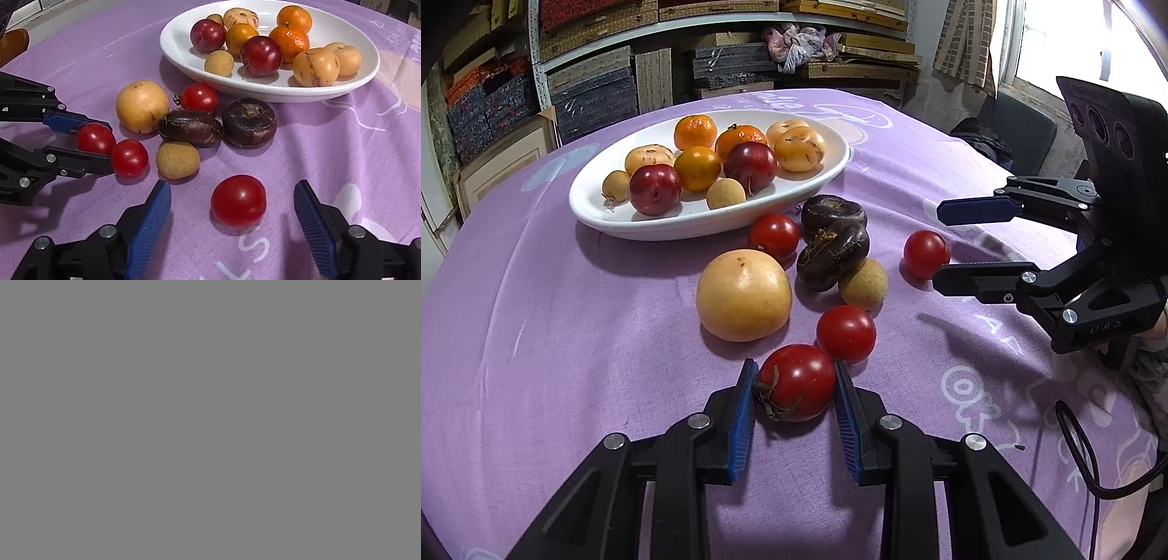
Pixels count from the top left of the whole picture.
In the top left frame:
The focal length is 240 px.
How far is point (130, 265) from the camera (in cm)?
6.2
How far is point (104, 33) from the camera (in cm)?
37.4
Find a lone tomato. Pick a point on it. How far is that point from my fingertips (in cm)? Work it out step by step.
Where the fingertips would meet: at (233, 190), depth: about 12.9 cm
Lone tomato: at (238, 200), depth: about 12.3 cm
Forward = object depth - fingertip depth = 12.3 - 12.9 = -0.6 cm
Right of the fingertips: about 0.2 cm
Down from the fingertips: about 0.4 cm
Straight-line distance = sqrt(forward^2 + right^2 + down^2) = sqrt((-0.6)^2 + 0.2^2 + 0.4^2) = 0.7 cm
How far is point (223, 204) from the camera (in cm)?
12.5
